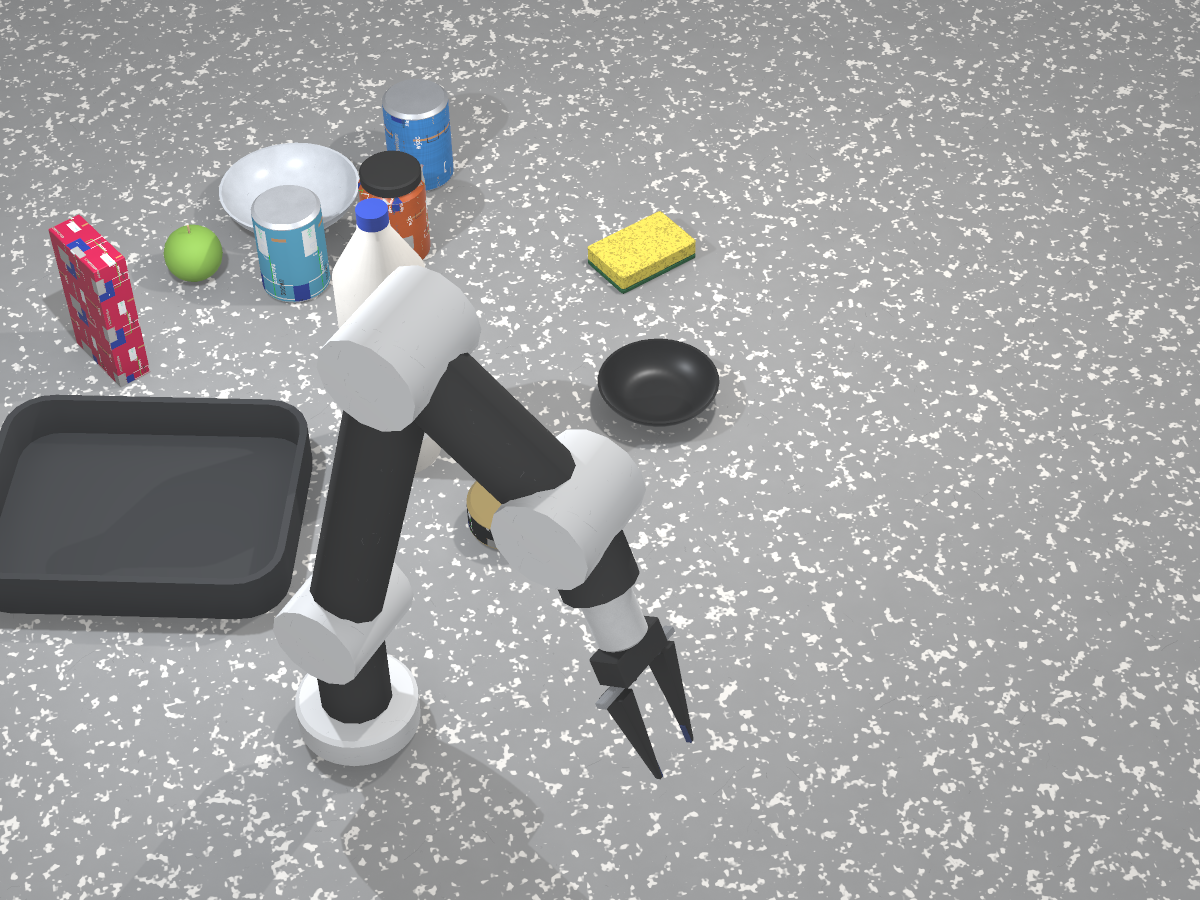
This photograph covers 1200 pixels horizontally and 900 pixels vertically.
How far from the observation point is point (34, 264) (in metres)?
2.450

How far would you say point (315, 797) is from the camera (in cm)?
194.8

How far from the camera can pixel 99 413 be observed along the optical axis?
2.239 metres

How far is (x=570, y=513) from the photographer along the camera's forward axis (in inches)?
64.14

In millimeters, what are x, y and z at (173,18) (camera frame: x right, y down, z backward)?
(-534, -541, -2772)

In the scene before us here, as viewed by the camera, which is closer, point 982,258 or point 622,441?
point 622,441

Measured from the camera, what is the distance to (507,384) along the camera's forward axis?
230.6 cm

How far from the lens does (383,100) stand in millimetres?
2471

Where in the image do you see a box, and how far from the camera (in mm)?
(100,300), 2223 mm

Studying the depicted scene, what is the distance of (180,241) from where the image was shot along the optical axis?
238.7 centimetres

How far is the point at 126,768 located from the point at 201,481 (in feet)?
1.144

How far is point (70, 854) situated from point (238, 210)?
84.7cm

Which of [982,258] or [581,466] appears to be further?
[982,258]

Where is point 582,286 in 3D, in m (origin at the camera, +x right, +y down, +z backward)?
(-0.019, -0.178, -2.411)

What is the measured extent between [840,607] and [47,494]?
792mm

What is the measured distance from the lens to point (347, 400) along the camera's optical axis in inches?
63.38

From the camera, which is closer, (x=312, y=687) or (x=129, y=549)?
(x=312, y=687)

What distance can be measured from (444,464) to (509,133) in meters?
0.540

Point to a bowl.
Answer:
(658, 382)
